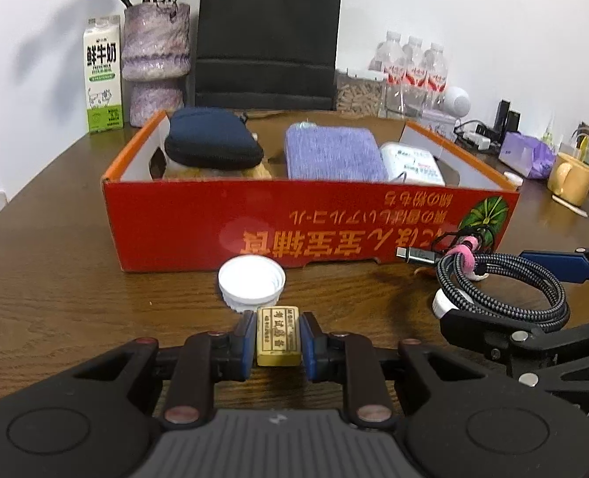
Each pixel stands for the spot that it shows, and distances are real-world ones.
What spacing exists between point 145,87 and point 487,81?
0.872 metres

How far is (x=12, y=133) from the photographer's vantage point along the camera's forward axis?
0.571 meters

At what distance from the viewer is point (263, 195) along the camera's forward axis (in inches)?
7.85

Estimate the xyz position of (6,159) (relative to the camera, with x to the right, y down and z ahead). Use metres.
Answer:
(-0.761, -0.212, 0.599)

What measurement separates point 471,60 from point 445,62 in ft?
0.364

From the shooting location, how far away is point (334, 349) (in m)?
0.102

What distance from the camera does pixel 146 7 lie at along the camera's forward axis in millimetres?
423

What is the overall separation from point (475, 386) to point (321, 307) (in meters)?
0.150

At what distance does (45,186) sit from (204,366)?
0.408 meters

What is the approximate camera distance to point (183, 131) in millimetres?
224

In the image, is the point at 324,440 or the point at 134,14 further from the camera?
the point at 134,14

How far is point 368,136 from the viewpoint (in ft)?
1.147

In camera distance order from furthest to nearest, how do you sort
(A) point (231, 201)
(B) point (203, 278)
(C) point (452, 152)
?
1. (C) point (452, 152)
2. (B) point (203, 278)
3. (A) point (231, 201)

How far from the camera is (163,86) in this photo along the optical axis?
52.8 cm

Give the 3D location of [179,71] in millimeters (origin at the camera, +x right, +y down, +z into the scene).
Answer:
(-209, -309, 520)

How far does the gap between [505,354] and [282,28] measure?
0.598m

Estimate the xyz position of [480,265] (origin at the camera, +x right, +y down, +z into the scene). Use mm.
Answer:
(128, 18, 199)

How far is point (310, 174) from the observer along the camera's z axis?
13.06 inches

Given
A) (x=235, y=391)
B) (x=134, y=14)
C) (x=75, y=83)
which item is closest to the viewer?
(x=235, y=391)

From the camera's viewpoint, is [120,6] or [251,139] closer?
[251,139]

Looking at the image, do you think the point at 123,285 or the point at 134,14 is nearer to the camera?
the point at 123,285

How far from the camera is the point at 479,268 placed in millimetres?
200

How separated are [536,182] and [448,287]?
1.945 ft
